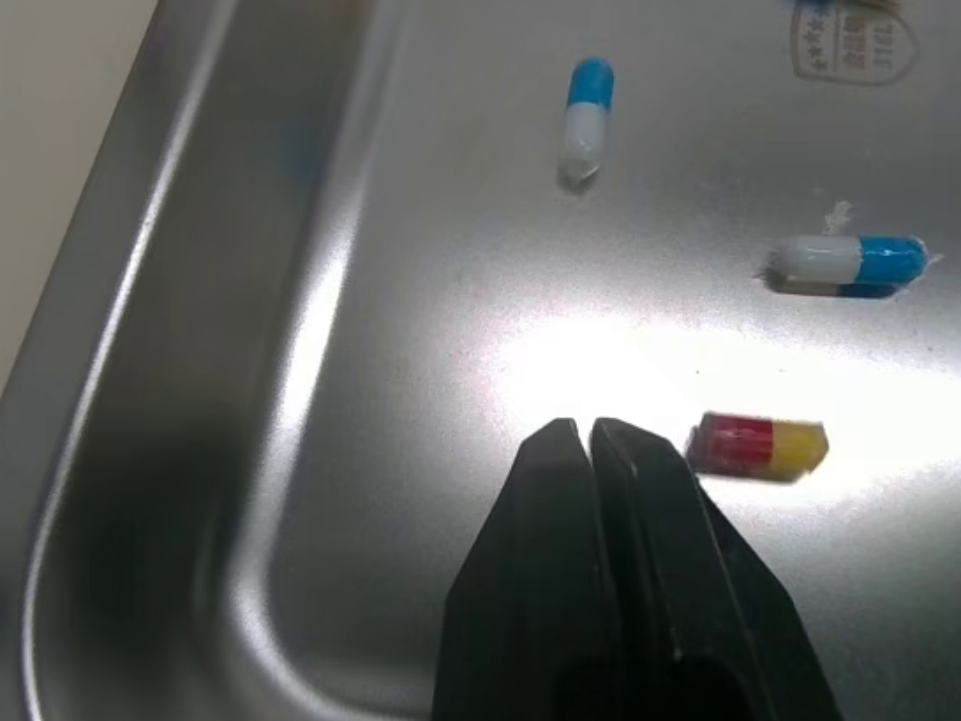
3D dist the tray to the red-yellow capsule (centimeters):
9
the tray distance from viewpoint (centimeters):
9
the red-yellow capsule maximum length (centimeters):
2
